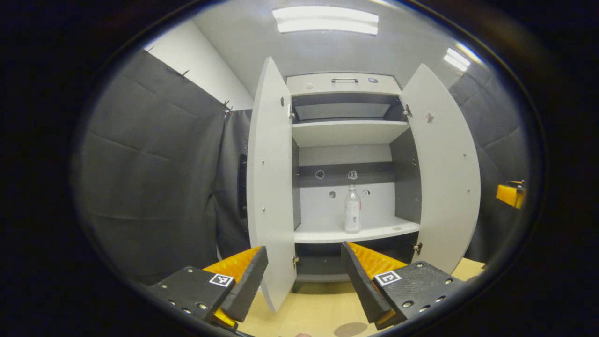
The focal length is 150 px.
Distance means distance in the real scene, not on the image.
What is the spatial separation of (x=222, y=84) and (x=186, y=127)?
1559 mm

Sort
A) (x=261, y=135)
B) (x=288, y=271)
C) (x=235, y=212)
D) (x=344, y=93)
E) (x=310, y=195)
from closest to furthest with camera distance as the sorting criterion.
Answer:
1. (x=261, y=135)
2. (x=288, y=271)
3. (x=344, y=93)
4. (x=310, y=195)
5. (x=235, y=212)

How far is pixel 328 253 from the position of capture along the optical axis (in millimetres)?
639

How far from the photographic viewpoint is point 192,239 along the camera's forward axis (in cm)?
69.3

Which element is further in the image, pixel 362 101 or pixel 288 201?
pixel 362 101

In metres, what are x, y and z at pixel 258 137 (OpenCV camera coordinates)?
(-0.085, -0.078, 0.286)

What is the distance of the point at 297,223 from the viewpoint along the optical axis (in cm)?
62.9

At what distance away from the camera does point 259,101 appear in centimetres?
29.2

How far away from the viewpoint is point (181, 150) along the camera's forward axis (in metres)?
0.76

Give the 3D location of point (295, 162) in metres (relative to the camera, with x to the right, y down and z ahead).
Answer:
(-0.018, -0.047, 0.651)

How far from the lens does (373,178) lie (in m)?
0.69

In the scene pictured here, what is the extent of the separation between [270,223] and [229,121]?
4.076ft

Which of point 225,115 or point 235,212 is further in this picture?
point 225,115

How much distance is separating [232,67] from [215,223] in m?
2.72

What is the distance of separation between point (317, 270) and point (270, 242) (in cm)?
43.0

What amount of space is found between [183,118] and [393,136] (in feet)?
4.30

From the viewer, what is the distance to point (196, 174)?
86.1cm

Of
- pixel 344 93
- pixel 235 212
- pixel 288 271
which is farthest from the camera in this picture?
pixel 235 212

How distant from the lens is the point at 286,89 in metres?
0.50

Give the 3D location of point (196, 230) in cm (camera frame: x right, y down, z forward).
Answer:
(-69.2, 44.9, 74.5)

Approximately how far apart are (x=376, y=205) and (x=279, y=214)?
1.758 ft

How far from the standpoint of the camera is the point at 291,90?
0.56 meters

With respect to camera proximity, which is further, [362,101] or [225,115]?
[225,115]
